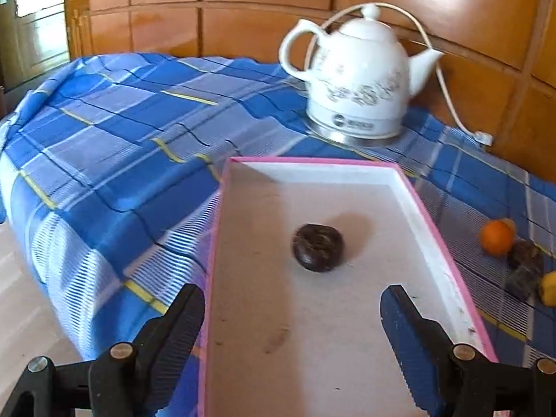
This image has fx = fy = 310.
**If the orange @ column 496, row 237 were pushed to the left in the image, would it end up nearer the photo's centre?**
Yes

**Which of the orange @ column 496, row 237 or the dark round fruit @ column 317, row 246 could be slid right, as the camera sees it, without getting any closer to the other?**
The orange

